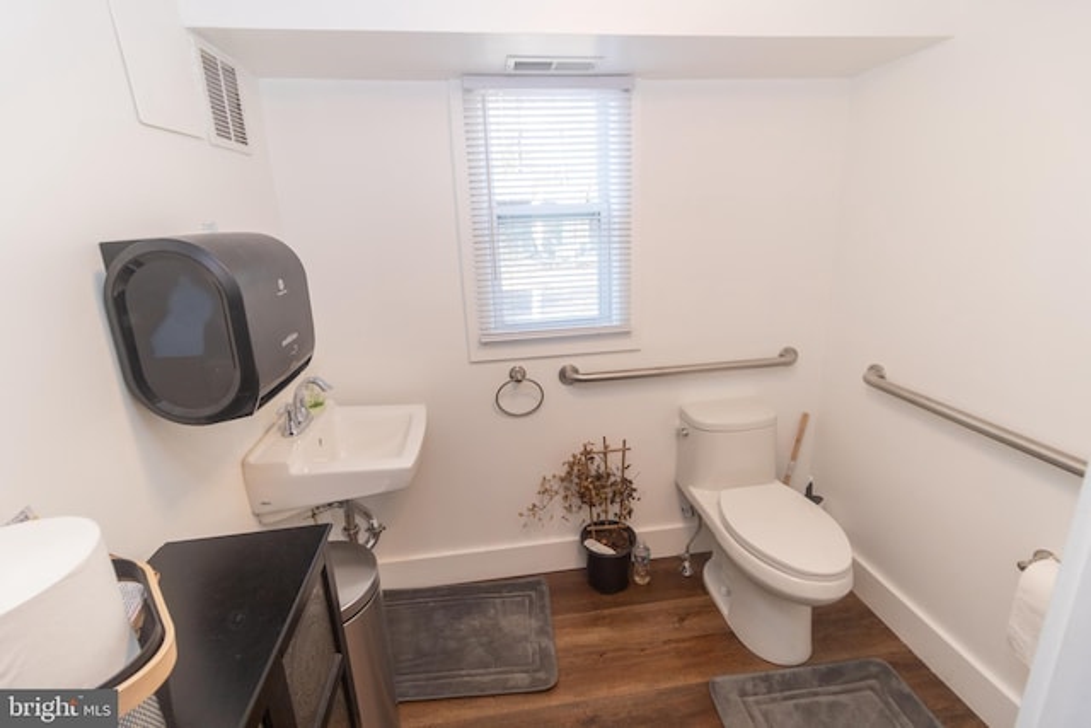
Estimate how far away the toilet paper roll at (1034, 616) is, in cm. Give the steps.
Endpoints: (1045, 550), (1017, 658)
Actual size ≈ 27.1 cm
Size in the image = √((1045 − 1017)² + (658 − 550)²) = 112 px
Focal length ≈ 510 px
Depth = focal length × actual size ÷ size in the image = 510 × 27.1 ÷ 112 = 123.4 cm
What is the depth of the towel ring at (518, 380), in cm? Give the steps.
Endpoints: (525, 368), (498, 411)
Actual size ≈ 19.8 cm
Size in the image = √((525 − 498)² + (411 − 368)²) = 51 px
Depth = focal length × actual size ÷ size in the image = 510 × 19.8 ÷ 51 = 198.0 cm
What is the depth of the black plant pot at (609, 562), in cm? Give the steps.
Endpoints: (608, 520), (608, 594)
Actual size ≈ 29.7 cm
Size in the image = 594 − 520 = 74 px
Depth = focal length × actual size ÷ size in the image = 510 × 29.7 ÷ 74 = 204.7 cm
